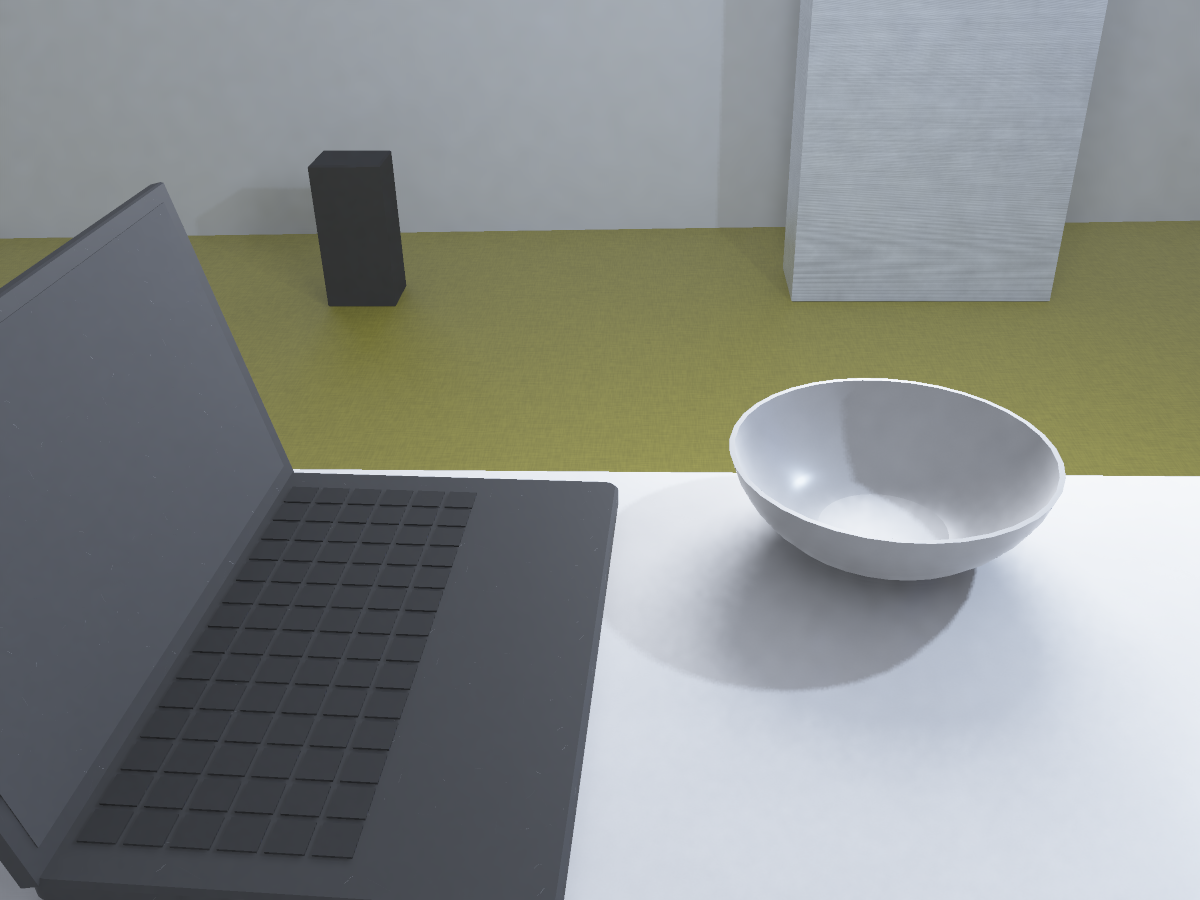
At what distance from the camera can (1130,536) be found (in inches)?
24.84

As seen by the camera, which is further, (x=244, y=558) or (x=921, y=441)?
(x=921, y=441)

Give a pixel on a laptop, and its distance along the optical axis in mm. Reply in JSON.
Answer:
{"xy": [264, 622], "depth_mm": 559}

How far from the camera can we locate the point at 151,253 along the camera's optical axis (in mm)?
577

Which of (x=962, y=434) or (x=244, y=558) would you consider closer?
(x=244, y=558)

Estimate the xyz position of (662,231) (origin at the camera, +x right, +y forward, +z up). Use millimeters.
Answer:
(170, 3057, 593)

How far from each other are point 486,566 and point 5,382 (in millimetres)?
246

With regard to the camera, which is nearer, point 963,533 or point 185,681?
point 185,681

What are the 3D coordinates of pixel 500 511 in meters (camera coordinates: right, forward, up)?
(-0.057, 0.643, -0.035)

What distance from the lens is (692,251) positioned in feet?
9.576

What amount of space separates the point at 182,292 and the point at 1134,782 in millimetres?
516

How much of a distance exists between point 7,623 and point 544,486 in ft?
1.004

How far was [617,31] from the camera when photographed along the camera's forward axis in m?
2.822

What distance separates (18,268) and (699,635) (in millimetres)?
2863

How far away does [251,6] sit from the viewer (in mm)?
2801

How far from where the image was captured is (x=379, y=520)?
63.6 cm

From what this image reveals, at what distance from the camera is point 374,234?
2.546 meters

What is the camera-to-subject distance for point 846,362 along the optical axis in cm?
233.4
